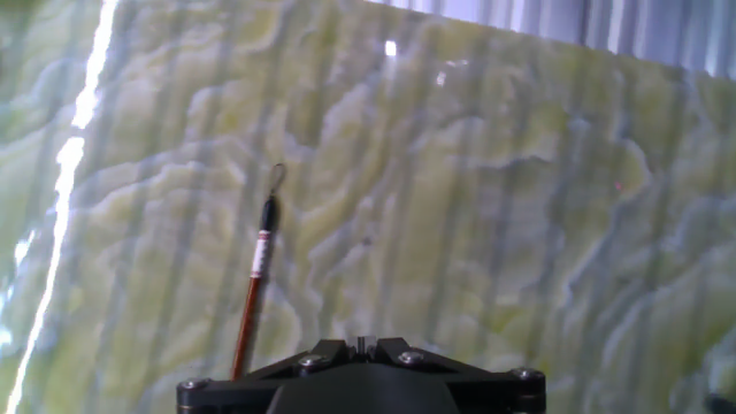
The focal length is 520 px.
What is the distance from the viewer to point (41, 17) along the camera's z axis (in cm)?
41.1

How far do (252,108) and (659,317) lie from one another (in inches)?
14.01

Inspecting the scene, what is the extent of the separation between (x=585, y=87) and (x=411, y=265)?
0.649 ft

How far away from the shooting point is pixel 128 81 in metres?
0.409

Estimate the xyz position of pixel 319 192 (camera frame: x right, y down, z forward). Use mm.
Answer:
(-41, -8, 406)

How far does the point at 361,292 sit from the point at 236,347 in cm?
10.3

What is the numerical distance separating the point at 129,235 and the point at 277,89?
0.161 m

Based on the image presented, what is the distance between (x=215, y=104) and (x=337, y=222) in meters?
0.134

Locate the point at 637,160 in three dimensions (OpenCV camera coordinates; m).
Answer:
(0.210, -0.033, 0.411)

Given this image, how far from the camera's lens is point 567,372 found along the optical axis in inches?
15.75

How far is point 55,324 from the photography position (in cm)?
39.7

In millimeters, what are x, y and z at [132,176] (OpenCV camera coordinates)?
(-185, -20, 404)

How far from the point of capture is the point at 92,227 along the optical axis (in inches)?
15.81

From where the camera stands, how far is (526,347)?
40.1 cm

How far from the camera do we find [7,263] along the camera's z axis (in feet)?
1.308

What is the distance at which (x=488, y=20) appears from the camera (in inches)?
16.47

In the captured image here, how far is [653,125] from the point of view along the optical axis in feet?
1.357

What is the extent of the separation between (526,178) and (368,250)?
136 mm
